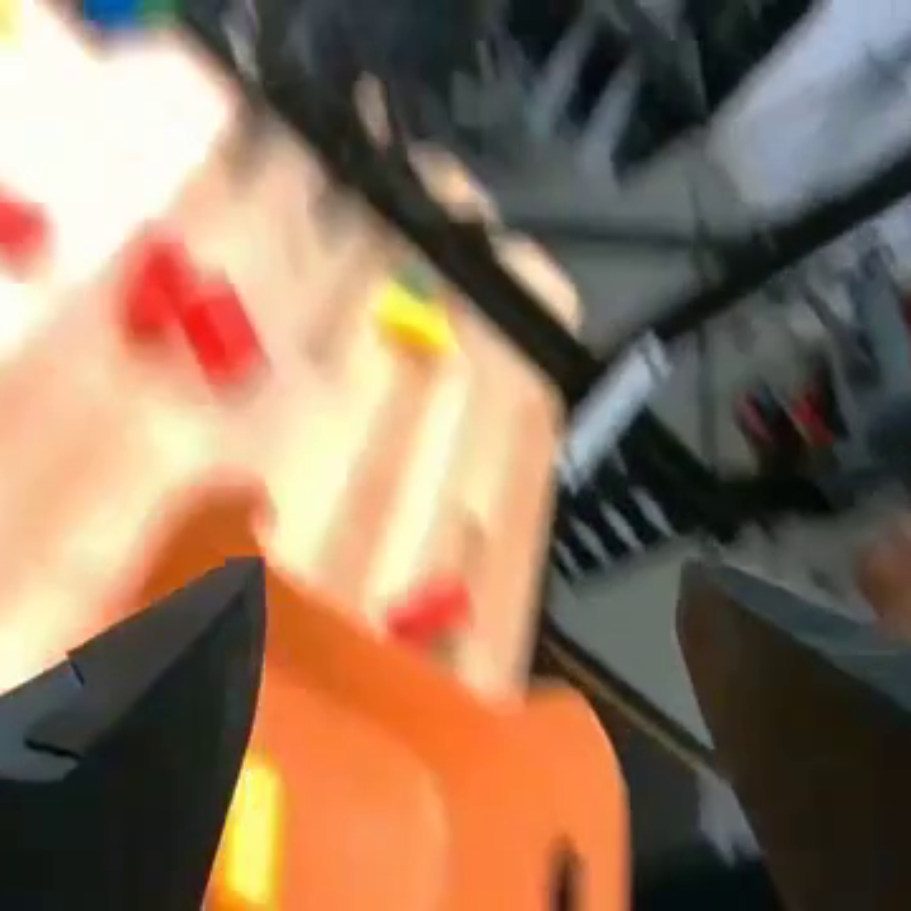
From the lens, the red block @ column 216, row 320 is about 50 centimeters away.
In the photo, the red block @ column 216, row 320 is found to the left of the gripper.
